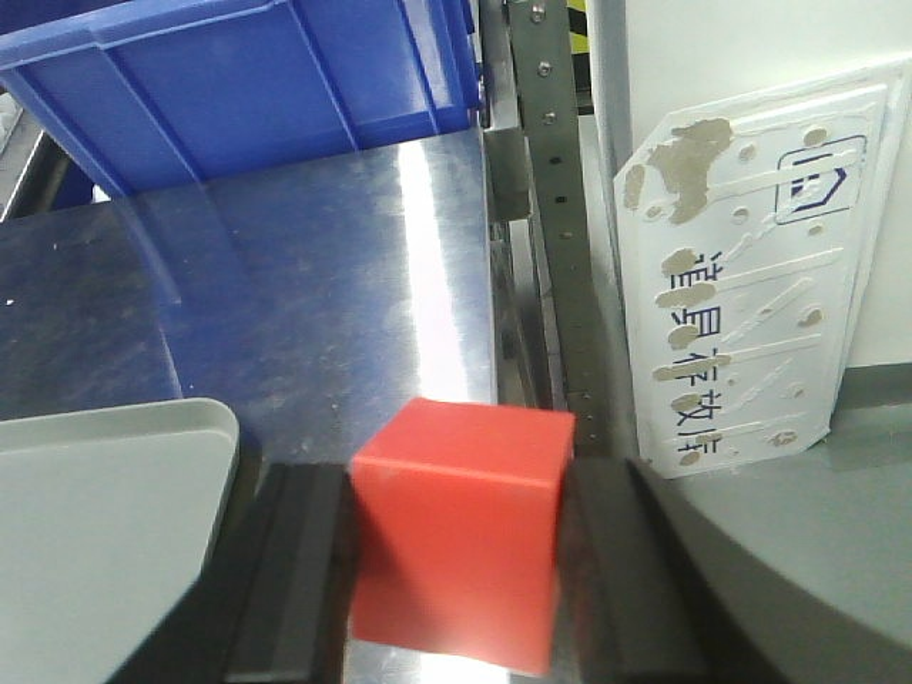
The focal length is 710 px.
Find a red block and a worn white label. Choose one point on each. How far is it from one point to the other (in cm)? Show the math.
Red block: pixel (459, 540), depth ≈ 10.8 cm
Worn white label: pixel (747, 272), depth ≈ 83.4 cm
Offset in the image plane ≈ 35.0 cm
Depth offset = 83.4 − 10.8 = 72.6 cm
Straight-line distance = √(offset in the image plane² + depth offset²) = √(35.0² + 72.6²) = 80.6 cm
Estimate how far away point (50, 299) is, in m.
0.478
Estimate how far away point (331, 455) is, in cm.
33.8
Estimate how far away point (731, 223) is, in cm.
78.3
